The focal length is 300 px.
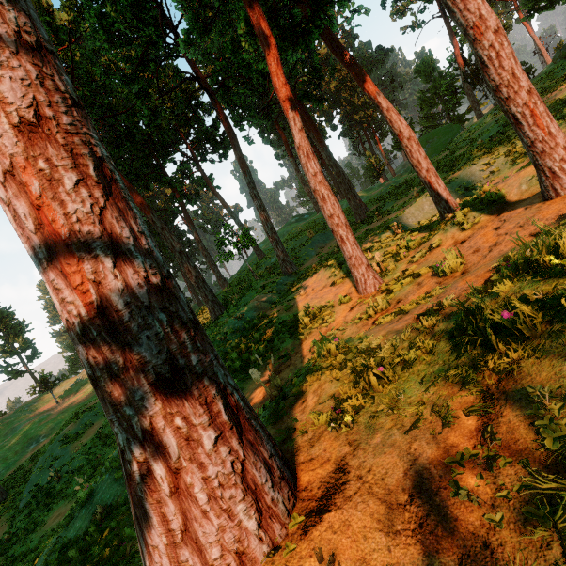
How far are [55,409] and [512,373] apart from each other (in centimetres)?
5035

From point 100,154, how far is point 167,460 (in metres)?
2.84

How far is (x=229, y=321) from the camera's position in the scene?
1413 centimetres

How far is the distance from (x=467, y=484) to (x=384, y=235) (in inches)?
590

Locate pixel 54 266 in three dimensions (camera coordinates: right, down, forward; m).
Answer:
(-1.96, -0.14, 2.55)

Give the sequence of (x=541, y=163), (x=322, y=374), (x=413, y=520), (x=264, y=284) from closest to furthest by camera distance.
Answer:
(x=413, y=520)
(x=322, y=374)
(x=541, y=163)
(x=264, y=284)

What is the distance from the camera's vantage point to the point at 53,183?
254 centimetres

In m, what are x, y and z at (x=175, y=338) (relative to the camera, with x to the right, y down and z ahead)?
(-0.96, 0.50, 2.66)

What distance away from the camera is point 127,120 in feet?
108

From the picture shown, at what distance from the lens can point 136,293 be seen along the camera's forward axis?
2616 millimetres

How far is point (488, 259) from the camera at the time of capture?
20.2 ft

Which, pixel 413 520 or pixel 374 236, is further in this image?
pixel 374 236

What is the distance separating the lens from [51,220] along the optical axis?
251 cm

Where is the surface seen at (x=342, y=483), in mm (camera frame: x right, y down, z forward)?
(529, 1783, 2664)

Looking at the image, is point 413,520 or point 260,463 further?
point 260,463

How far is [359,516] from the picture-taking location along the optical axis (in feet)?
7.59

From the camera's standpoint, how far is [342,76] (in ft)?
191

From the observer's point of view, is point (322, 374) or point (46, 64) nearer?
point (46, 64)

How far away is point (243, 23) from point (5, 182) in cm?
997

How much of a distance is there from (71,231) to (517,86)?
28.5 feet

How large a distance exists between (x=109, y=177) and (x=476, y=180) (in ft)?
66.5

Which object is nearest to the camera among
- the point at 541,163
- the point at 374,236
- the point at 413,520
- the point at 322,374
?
the point at 413,520

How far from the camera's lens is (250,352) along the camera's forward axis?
420 inches
